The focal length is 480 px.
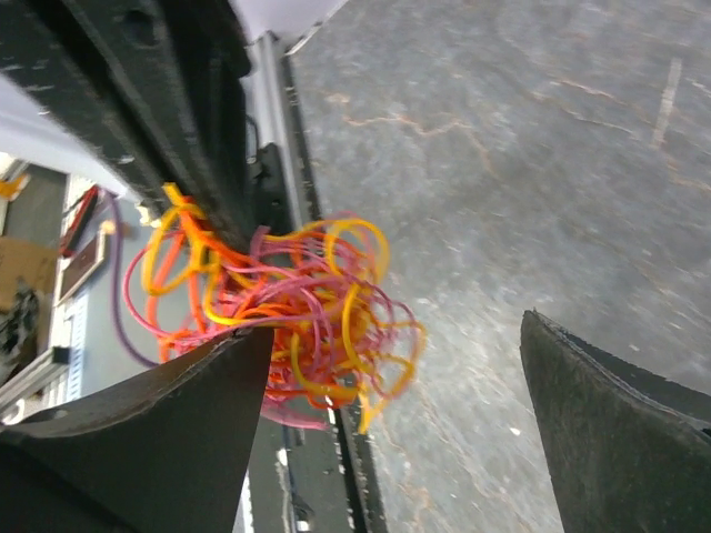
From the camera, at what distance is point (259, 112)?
65.1 centimetres

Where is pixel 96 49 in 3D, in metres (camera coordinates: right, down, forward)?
(-0.071, -0.060, 0.137)

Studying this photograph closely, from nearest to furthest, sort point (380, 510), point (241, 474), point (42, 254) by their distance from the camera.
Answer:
point (241, 474) < point (380, 510) < point (42, 254)

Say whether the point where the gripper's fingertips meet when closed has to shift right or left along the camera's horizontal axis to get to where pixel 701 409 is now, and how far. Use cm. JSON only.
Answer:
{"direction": "right", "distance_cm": 4.3}

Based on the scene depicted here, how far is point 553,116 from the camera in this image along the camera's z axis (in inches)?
14.57

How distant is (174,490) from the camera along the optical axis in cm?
9.0

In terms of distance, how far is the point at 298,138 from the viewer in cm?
60.2

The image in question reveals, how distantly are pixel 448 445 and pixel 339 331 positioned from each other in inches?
9.79

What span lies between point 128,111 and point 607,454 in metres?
0.148

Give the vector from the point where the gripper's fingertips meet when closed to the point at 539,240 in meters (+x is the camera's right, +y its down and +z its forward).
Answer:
(0.126, -0.037, 0.201)

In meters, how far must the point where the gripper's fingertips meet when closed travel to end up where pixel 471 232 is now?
0.260

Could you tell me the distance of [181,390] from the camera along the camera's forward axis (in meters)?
0.093

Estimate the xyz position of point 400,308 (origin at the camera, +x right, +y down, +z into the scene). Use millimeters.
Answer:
(40, 36, 414)

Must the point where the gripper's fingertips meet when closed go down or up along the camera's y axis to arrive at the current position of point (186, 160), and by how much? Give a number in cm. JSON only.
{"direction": "up", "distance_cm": 4.9}

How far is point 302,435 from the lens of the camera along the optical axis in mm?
444

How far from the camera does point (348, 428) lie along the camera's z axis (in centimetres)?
41.8

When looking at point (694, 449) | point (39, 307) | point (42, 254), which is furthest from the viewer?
point (42, 254)

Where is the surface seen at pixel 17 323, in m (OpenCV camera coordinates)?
(-1.157, 0.197, 1.750)

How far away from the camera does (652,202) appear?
0.998 feet

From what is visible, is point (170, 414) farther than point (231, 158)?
No

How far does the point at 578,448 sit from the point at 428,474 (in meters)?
0.282

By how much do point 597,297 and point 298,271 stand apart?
0.807 feet

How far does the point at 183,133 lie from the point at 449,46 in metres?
0.396

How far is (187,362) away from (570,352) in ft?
0.277

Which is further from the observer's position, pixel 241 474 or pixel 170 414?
pixel 241 474

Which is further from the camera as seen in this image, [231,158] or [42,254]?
[42,254]

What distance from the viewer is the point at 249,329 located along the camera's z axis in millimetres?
135
